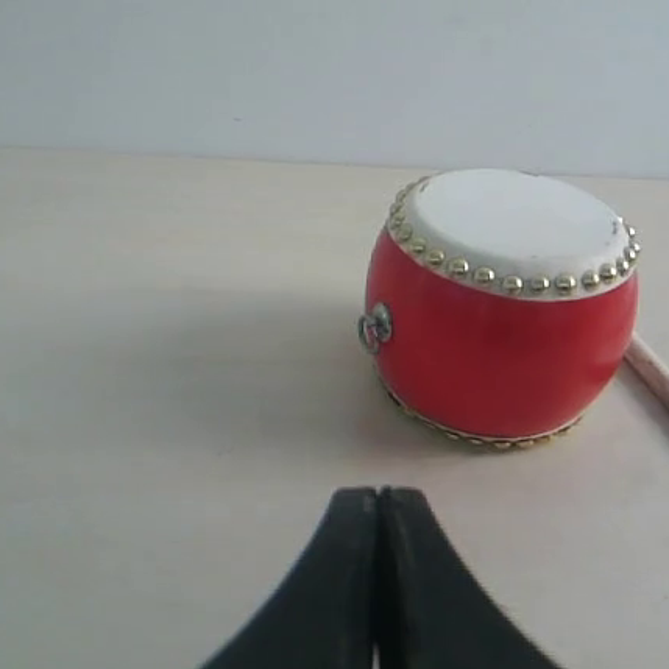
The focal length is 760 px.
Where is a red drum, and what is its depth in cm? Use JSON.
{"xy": [496, 326], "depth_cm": 34.5}
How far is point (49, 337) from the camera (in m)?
0.446
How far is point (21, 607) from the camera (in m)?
0.303
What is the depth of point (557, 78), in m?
0.664
